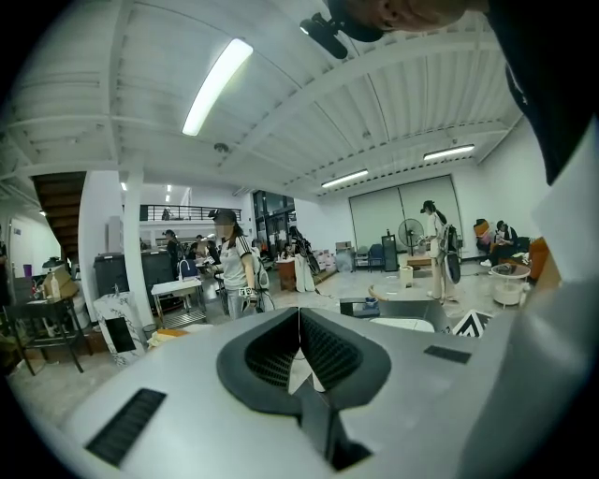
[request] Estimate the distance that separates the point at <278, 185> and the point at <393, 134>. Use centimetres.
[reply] Approximately 293 centimetres.
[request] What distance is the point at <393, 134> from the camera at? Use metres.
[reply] Roughly 1.95 metres.
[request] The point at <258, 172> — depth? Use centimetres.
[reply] 306 centimetres, roughly.
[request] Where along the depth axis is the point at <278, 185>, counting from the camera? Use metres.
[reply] Around 3.72 metres.
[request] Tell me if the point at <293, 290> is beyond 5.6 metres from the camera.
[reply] no
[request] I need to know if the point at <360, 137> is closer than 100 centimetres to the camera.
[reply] no
